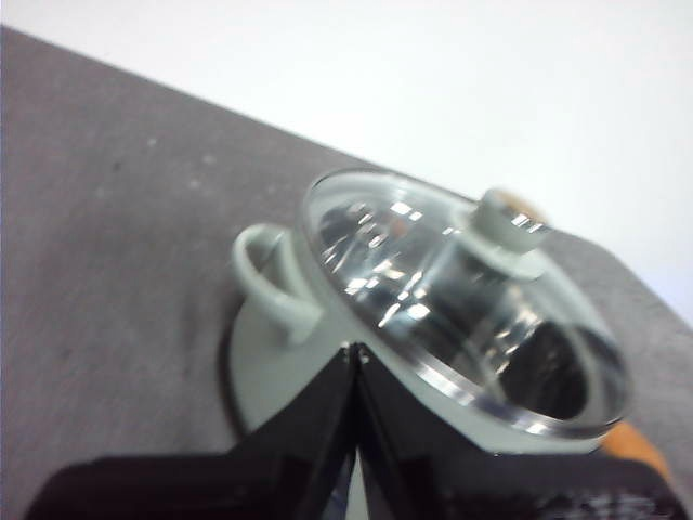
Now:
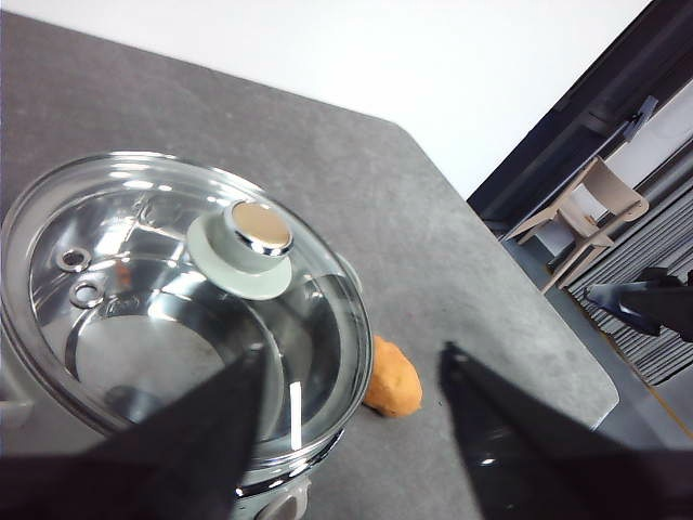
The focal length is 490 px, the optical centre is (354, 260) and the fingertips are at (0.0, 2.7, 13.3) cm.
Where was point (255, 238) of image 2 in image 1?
[518, 214]
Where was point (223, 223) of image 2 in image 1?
[486, 202]
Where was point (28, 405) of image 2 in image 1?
[315, 314]
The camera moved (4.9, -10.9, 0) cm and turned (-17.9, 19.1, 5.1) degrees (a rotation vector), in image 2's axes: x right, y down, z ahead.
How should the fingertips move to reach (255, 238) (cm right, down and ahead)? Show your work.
Match in image 1: (518, 214)
Lens distortion: small
Without the rotation = (518, 214) rotated by (17.9, -19.1, -5.1) degrees = (342, 47)
Parallax in y = 47 - 238 = -191 px
Pixels from centre = 47 - 260 = -213 px
Depth = (focal length × move down - pixels from centre × move ahead) / parallax = (490 × (-10.9) - (-213) × 0) / (-191) = (-5341 - 0) / (-191) = -5341 / (-191) = 28.0 cm
Right of the camera = (x - centre x) × depth / focal length = (255 - 354) × 28.0 / 490 = -5.7 cm
Down from the camera = (y - centre y) × depth / focal length = (238 - 260) × 28.0 / 490 = -1.3 cm
From the fingertips = (right, down, depth) - fingertips = (-5.7, -1.3, 28.0) - (0.0, 2.7, 13.3) = (-5.7, -4.0, 14.7) cm
Between the fingers? no
